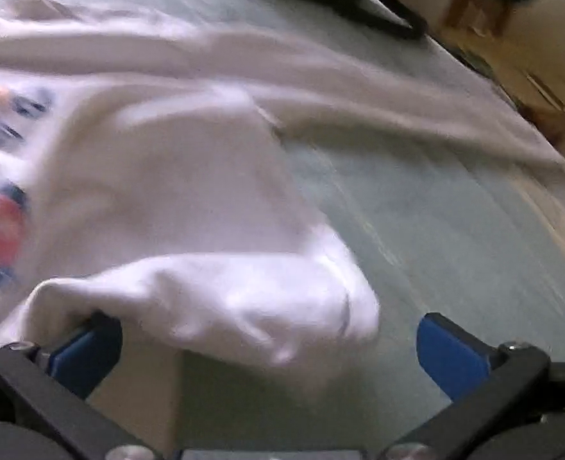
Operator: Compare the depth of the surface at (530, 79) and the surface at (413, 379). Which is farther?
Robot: The surface at (530, 79).
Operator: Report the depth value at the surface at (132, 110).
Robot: 22.5 cm.
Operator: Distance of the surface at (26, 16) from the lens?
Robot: 30.2 cm.
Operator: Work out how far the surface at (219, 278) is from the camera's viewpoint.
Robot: 15.7 cm.
